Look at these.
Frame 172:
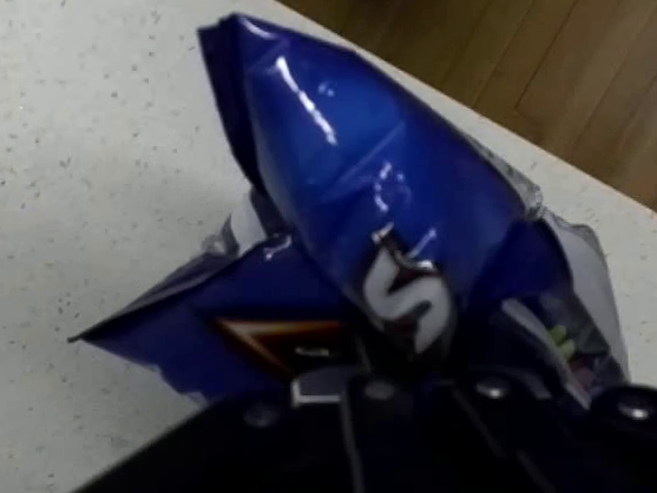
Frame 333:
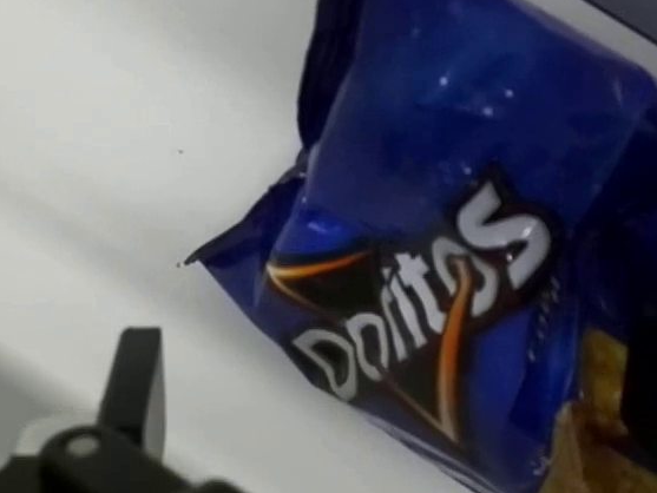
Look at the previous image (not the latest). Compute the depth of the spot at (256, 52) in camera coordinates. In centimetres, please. Its depth is about 15.1 cm.
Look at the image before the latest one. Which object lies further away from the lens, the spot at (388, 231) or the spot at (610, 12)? I'd go with the spot at (610, 12).
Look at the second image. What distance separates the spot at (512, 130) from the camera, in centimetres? Close to 15.9 cm.
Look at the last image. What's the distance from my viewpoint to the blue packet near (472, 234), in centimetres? I'd say 16.5 cm.
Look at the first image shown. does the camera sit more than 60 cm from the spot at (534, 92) yes
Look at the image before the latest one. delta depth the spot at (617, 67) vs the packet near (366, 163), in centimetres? 123.5 cm farther.
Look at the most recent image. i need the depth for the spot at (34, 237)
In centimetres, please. I'd estimate 28.0 cm.
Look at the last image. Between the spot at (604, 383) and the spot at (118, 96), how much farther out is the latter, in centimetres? Just about 6.0 cm.
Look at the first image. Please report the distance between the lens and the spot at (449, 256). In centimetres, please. Depth: 15.0 cm.
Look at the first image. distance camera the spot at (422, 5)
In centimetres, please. The spot at (422, 5) sits about 129.7 cm away.
